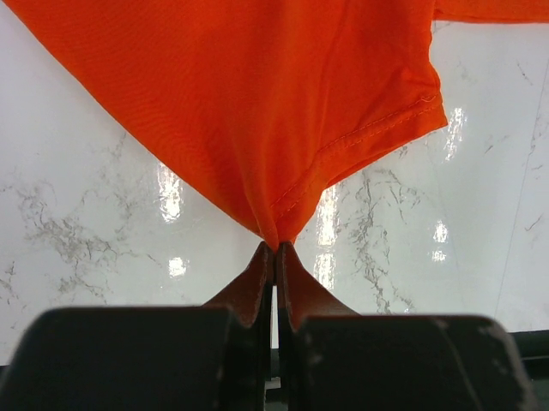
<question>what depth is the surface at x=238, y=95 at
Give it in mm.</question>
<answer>roughly 160mm</answer>
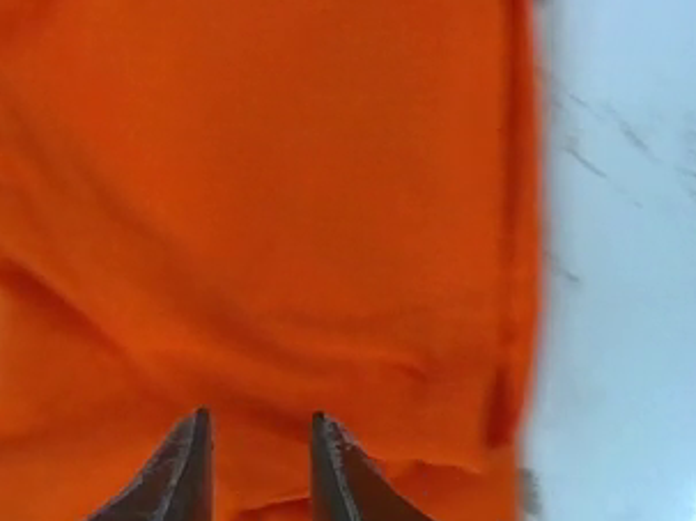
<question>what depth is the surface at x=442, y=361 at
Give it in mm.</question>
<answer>roughly 263mm</answer>
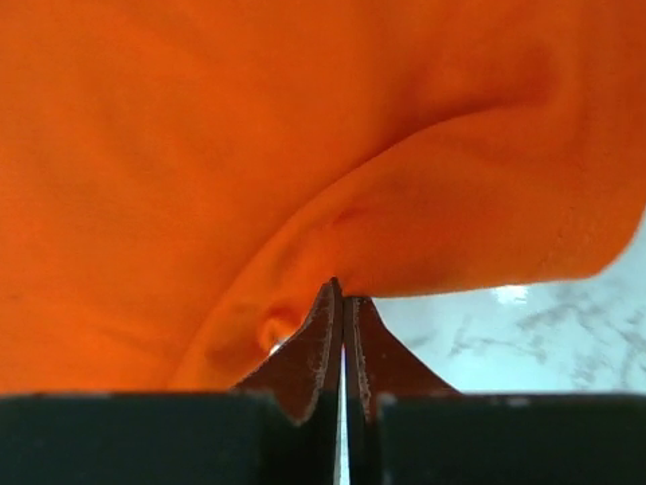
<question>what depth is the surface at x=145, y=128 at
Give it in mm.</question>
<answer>roughly 166mm</answer>
